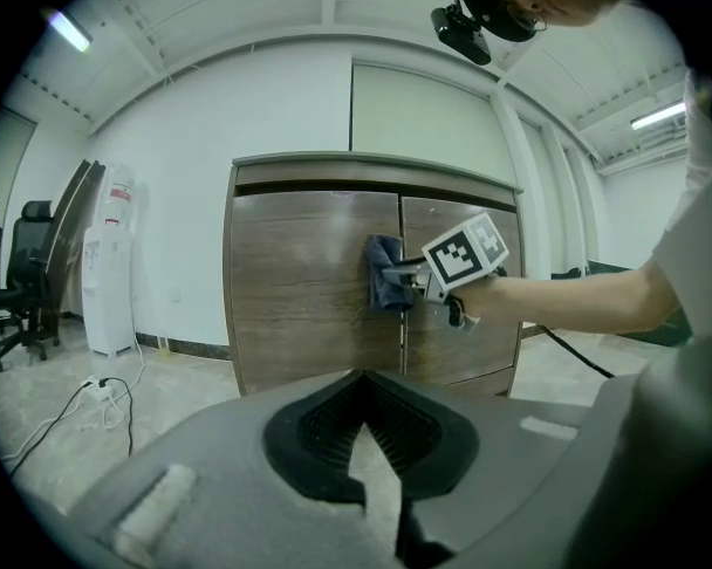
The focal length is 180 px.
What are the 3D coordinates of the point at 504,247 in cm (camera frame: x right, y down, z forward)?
(18.8, -4.8, 18.3)

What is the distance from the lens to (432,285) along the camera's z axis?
225 mm

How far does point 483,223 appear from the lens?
0.179 m

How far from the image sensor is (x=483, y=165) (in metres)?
1.087

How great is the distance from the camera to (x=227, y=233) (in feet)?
1.020

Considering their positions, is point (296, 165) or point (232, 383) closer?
point (296, 165)

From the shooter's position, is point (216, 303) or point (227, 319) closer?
point (227, 319)

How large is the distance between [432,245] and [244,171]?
0.406 metres

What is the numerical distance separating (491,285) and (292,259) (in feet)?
1.090

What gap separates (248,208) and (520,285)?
481mm

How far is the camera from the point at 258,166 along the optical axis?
0.312 meters

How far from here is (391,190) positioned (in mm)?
348

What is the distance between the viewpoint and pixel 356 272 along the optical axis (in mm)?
344

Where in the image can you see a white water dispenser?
(108, 265)

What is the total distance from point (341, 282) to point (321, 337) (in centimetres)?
11.8

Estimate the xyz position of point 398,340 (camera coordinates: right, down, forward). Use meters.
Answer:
(0.091, 0.118, 0.358)

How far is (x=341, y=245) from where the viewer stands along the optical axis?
1.111 feet

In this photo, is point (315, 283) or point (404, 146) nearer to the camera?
point (315, 283)
